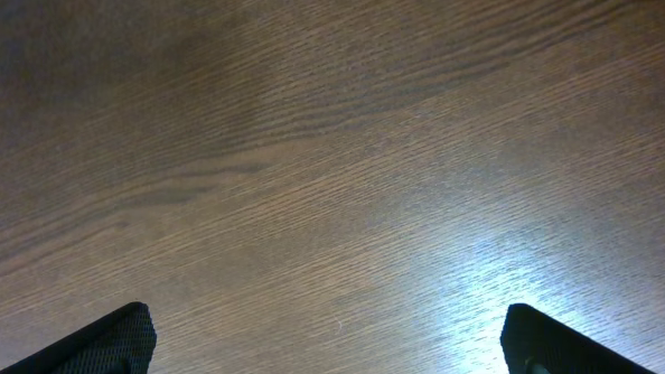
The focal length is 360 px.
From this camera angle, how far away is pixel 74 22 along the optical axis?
224mm

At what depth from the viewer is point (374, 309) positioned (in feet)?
0.804

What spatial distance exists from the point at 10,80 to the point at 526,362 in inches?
12.20

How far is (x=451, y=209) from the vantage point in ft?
0.782

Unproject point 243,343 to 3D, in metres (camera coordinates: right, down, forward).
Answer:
(-0.061, 0.107, 0.247)

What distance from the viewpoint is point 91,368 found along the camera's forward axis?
0.230 feet

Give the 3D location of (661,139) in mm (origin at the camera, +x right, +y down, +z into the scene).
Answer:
(211, -31, 235)

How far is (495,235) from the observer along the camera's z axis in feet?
0.789

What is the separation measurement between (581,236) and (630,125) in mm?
77

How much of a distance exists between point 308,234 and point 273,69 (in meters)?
0.108

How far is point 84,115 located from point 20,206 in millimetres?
76

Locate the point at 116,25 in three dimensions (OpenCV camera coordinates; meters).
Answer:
(-0.136, -0.102, 0.225)

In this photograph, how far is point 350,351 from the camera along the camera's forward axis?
248 mm

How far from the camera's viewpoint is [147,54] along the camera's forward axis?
227mm

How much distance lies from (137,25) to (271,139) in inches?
4.34

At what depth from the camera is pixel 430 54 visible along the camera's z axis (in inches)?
8.97

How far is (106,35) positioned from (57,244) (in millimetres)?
142

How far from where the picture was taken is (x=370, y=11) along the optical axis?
225mm
